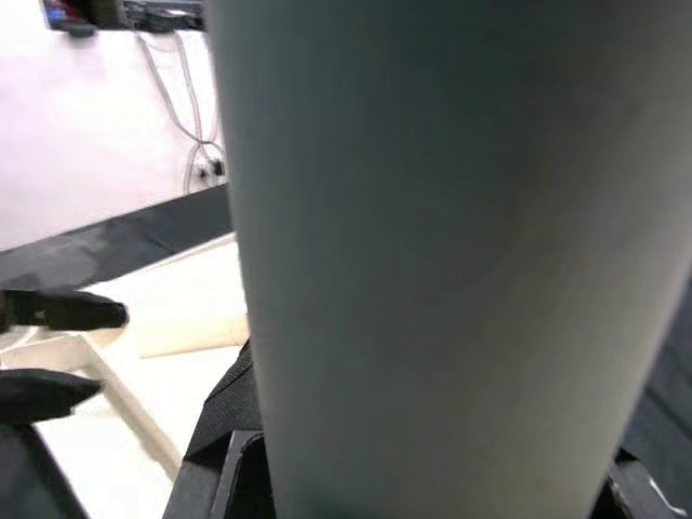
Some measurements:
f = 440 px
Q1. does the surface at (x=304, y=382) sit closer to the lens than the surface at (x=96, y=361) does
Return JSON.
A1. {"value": true}

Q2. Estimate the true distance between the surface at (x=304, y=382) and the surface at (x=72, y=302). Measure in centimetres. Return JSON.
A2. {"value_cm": 33.8}

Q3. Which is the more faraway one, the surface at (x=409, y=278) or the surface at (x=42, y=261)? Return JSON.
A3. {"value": "surface at (x=42, y=261)"}

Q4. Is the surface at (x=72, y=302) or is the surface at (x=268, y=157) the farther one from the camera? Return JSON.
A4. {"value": "surface at (x=72, y=302)"}

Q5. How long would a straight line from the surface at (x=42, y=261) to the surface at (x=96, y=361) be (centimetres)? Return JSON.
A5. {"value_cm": 23.3}

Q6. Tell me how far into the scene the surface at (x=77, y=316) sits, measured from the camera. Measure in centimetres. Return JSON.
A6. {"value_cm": 33.4}

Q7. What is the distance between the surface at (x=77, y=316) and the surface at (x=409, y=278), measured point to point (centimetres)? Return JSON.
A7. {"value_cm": 35.6}

